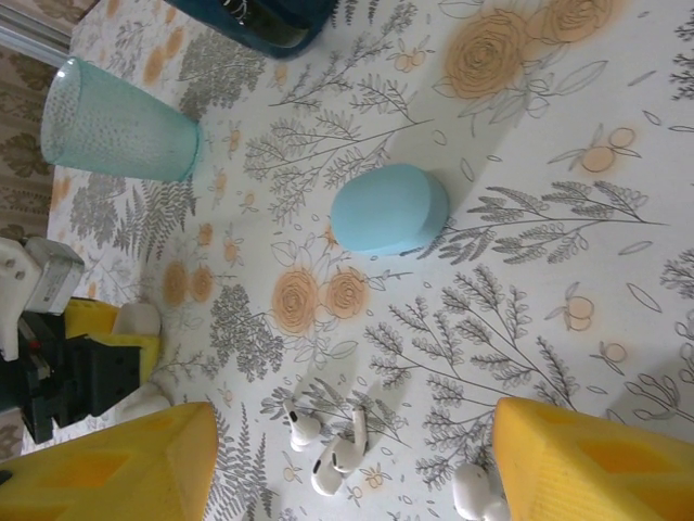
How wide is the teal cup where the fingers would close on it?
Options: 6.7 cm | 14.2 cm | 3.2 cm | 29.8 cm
6.7 cm
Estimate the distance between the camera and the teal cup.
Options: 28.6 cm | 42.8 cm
28.6 cm
